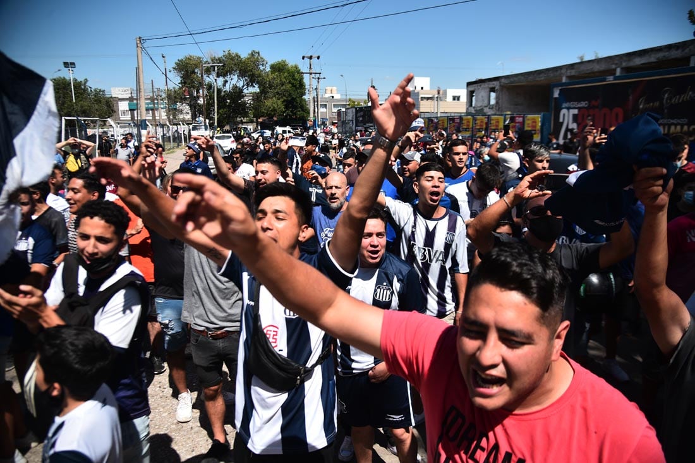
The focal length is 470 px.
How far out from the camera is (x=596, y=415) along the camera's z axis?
4.46 feet

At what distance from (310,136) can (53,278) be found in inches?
354

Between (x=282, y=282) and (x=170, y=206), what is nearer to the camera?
(x=282, y=282)

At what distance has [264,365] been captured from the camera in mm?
2227

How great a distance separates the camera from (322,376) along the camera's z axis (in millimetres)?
2449

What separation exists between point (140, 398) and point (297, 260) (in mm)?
1670

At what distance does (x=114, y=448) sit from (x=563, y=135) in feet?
52.6

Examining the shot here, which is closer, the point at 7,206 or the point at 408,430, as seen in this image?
the point at 7,206

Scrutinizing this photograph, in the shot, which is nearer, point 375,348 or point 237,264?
point 375,348

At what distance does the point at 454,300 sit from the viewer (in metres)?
4.41

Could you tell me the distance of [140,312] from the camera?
2490 millimetres

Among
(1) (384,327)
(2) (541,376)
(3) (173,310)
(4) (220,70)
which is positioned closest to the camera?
(2) (541,376)

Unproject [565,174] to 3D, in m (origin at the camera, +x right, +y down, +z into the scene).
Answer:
(1.43, -0.37, 3.07)

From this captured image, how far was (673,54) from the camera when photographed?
18562 millimetres

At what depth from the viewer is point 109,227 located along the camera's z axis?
2.62 meters

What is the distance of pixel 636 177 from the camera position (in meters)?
1.65

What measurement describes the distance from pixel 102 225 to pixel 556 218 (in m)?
2.76

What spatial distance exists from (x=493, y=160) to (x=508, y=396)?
24.1 feet

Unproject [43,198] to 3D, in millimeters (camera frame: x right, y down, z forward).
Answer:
(-3127, -345, 4828)

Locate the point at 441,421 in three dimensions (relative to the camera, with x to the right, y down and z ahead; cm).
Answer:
(32, 64, 157)

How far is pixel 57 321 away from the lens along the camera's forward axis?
2125 mm

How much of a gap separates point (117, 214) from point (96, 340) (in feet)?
2.75

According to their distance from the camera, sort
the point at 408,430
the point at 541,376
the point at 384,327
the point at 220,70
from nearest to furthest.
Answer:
the point at 541,376
the point at 384,327
the point at 408,430
the point at 220,70
